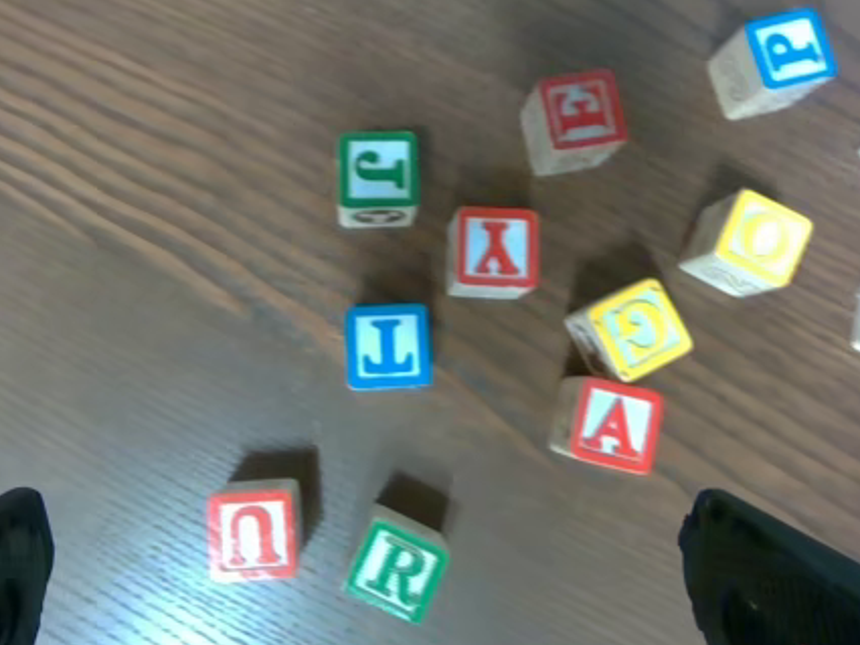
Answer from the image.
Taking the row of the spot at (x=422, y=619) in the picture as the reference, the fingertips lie above it.
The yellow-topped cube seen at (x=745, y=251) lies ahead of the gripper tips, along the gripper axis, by 16 cm.
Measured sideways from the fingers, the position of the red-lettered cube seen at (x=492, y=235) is 5 cm to the right.
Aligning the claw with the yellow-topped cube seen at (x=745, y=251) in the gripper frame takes 14 cm to the right and 2 cm down.
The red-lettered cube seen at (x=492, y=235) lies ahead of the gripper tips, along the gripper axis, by 16 cm.
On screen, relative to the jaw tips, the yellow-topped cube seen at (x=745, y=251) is higher.
